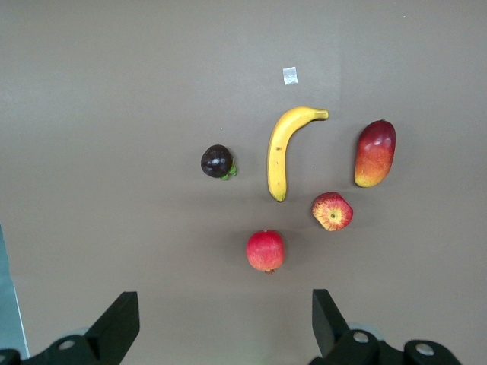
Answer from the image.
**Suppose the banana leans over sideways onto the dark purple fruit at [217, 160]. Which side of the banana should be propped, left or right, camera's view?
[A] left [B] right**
A

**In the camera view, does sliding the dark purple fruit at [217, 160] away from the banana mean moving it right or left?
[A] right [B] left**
B

